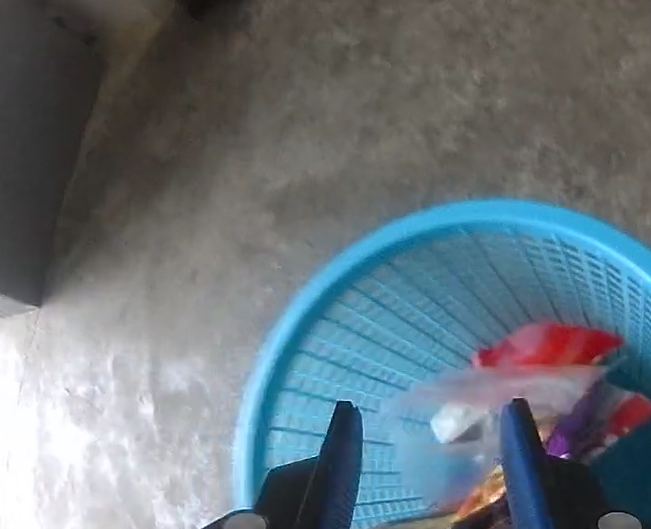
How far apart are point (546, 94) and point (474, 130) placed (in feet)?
0.26

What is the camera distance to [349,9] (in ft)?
2.28

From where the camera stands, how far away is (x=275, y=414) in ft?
0.97

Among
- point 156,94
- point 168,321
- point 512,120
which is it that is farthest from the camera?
point 156,94

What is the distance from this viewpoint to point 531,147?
1.566ft

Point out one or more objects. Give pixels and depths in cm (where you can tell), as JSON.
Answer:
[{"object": "bottle", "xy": [462, 414]}, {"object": "basket", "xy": [415, 249], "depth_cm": 29.1}]

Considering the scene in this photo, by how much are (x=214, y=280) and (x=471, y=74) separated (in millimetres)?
364

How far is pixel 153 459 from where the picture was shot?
0.62m

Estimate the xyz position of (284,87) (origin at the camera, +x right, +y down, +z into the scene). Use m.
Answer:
(-0.058, -0.226, 0.705)

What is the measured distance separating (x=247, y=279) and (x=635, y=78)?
0.45 metres

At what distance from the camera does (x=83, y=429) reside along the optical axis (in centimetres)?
71.2

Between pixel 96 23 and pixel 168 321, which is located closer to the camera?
pixel 168 321

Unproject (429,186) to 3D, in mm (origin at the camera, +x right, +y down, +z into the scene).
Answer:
(97, -74, 526)

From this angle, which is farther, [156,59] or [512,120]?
[156,59]

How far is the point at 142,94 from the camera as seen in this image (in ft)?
3.08

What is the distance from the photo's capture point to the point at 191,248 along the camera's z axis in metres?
0.69

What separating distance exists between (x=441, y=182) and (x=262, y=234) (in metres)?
0.21

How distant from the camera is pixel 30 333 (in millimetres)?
891
